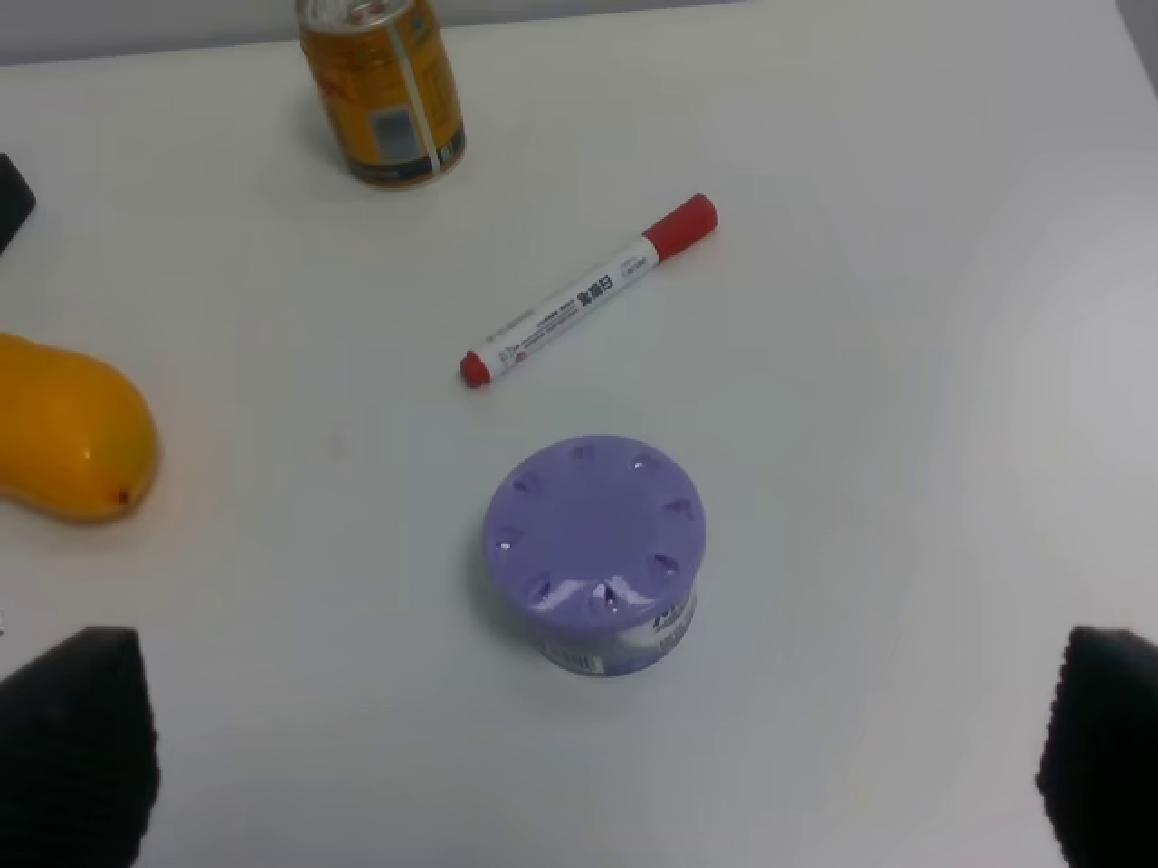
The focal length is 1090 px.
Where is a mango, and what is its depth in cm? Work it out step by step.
Location: (78, 433)
Edges: (79, 355), (79, 519)
Size in pixels = 519 - 355 = 164 px
Physical size: about 6.6 cm
Distance from the camera = focal length * physical size / size in pixels = 1090 * 6.6 / 164 = 43.9 cm
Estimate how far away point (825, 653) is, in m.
0.378
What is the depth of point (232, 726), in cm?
38.7
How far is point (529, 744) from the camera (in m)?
0.370
